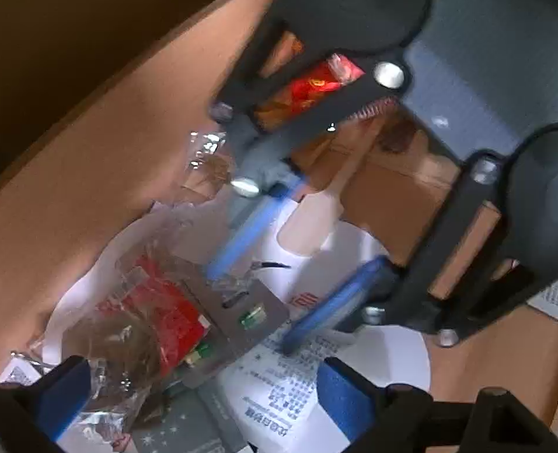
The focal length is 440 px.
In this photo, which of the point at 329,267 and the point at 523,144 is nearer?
the point at 523,144

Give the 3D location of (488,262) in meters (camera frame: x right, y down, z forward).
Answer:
(0.080, 0.012, 0.149)

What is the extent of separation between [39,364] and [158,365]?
79mm

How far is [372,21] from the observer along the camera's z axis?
0.415ft

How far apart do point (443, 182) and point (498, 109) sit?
124 millimetres

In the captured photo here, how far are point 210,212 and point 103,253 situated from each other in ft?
0.229

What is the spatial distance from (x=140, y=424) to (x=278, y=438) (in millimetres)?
69

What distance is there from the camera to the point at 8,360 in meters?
0.206

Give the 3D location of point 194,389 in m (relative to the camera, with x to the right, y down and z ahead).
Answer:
(-0.040, 0.081, 0.202)

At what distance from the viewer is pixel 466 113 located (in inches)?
5.11

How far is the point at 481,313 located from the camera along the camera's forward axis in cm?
16.2

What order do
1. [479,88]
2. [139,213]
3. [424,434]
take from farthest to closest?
[139,213]
[479,88]
[424,434]

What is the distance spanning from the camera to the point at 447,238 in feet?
0.488

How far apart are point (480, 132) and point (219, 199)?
172mm

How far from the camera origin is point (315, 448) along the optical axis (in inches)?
7.23

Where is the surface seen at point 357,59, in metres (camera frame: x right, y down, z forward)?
(0.028, -0.056, 0.137)

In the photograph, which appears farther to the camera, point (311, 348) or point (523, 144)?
point (311, 348)

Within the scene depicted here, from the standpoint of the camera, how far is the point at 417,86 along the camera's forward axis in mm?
133

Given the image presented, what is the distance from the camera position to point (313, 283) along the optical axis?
0.759 ft

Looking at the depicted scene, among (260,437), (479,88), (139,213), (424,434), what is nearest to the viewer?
(424,434)

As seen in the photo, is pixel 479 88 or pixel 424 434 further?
pixel 479 88

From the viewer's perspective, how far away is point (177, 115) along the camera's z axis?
0.842 ft

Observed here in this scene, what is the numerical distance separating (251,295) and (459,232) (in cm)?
11.5
